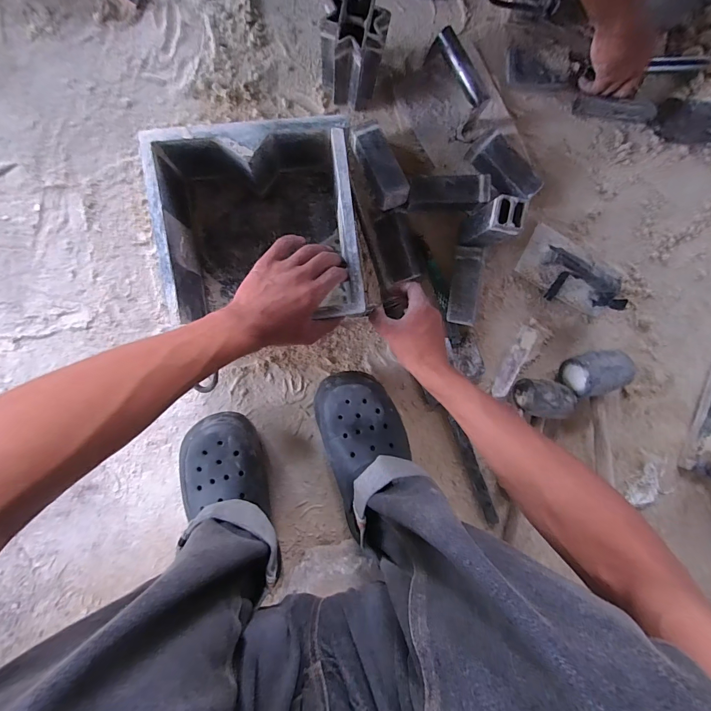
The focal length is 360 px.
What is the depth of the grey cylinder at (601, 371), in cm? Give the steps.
Endpoints: (561, 383), (632, 359)
True size ≈ 12.4 cm
Apparent size = sqrt((632 - 561)^2 + (383 - 359)^2) = 75 px
Depth = focal length * true size / apparent size = 360 * 12.4 / 75 = 59.5 cm
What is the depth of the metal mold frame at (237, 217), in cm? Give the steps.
Endpoints: (149, 215), (356, 215)
True size ≈ 26.8 cm
Apparent size = 356 - 149 = 207 px
Depth = focal length * true size / apparent size = 360 * 26.8 / 207 = 46.6 cm
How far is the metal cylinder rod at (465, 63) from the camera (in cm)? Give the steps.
Endpoints: (441, 30), (483, 103)
True size ≈ 11.3 cm
Apparent size = sqrt((483 - 441)^2 + (103 - 30)^2) = 84 px
Depth = focal length * true size / apparent size = 360 * 11.3 / 84 = 48.4 cm
